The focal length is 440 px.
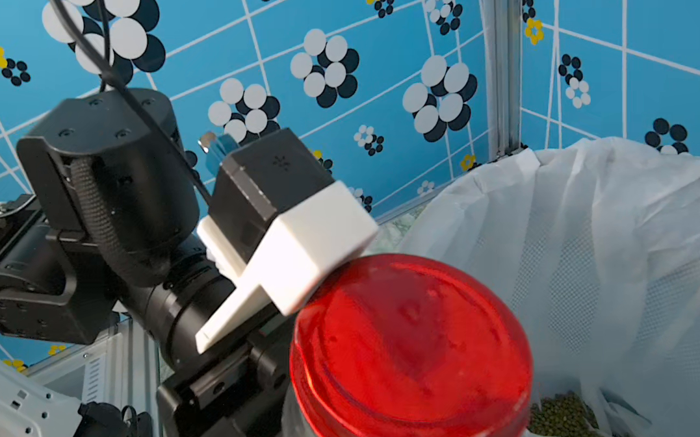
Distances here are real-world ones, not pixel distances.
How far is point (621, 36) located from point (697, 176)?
0.343m

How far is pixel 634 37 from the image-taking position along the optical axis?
0.594 metres

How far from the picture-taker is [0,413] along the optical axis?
1.169 ft

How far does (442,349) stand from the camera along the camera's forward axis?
0.370ft

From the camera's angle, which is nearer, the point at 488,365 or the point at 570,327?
the point at 488,365

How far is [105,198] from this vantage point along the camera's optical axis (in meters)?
0.178

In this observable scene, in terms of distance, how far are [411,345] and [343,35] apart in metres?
0.607

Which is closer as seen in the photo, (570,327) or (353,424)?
(353,424)

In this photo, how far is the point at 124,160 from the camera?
0.173 meters

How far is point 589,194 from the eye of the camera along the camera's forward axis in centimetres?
36.9

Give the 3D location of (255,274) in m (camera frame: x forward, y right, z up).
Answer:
(0.134, -0.030, -0.017)

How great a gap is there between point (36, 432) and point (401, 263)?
1.479 ft

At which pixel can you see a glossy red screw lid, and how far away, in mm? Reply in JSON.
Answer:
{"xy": [411, 361], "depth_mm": 110}

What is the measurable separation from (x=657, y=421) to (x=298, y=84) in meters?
0.542

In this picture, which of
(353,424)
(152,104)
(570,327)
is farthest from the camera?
(570,327)

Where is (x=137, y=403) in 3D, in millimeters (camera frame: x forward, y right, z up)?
(573, -306, -251)

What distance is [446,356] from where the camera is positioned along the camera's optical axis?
0.112 m

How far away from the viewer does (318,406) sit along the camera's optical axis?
104 millimetres
